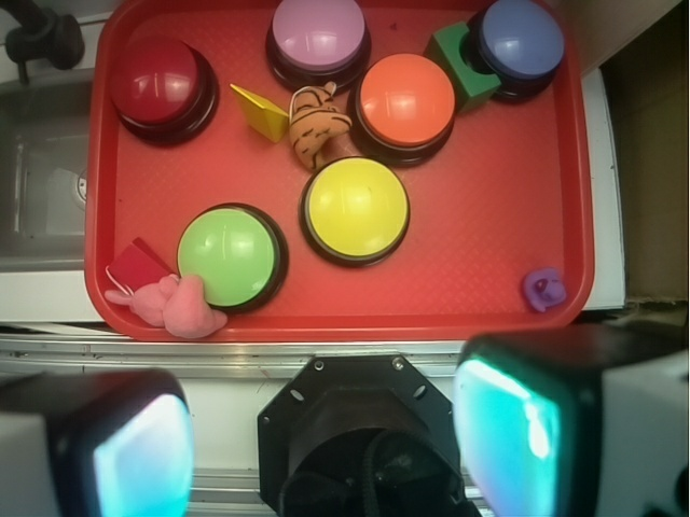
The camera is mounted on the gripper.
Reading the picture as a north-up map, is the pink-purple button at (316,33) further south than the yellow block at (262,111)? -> no
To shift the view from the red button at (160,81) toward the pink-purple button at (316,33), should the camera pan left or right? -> right
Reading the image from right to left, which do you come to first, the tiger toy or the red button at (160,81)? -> the tiger toy
